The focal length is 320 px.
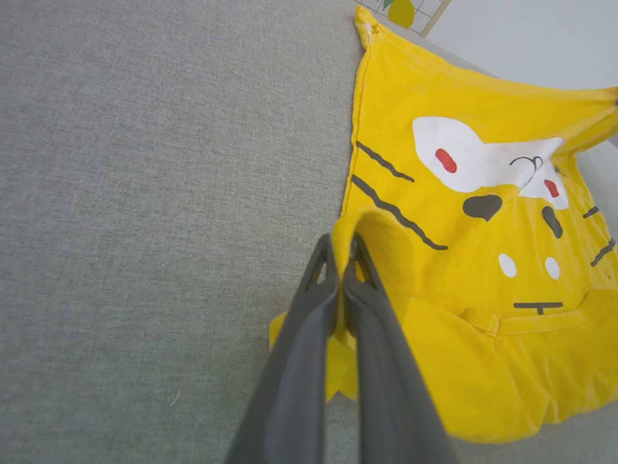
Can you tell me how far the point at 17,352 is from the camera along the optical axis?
0.12 meters

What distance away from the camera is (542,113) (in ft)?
0.93

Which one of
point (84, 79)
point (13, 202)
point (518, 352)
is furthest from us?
point (518, 352)

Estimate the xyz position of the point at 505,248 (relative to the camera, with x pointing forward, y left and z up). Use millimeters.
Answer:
(234, -153, -13)

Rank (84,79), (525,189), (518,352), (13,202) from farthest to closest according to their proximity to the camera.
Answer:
(525,189), (518,352), (84,79), (13,202)

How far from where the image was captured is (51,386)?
12.1cm

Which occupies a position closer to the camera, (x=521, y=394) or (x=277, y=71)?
(x=521, y=394)

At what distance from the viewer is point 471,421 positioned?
0.16m

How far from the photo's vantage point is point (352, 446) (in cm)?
15.0

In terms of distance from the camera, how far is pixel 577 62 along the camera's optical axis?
1.06 metres

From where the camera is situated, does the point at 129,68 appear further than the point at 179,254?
Yes

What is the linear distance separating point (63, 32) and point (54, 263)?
136 mm

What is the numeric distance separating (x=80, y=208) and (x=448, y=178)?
0.770 ft

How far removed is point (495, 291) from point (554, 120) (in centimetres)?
20.1

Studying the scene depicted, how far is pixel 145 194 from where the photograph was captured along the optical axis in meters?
0.16

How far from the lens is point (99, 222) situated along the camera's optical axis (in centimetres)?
14.5

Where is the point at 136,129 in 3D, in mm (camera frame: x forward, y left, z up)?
(166, 90, 53)

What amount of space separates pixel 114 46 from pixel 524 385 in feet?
1.04

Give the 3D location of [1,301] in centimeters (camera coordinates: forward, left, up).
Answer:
(12.4, 11.8, -2.7)

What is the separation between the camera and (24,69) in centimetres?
15.8

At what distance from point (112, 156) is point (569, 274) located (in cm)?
34.5

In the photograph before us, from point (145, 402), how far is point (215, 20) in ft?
0.78
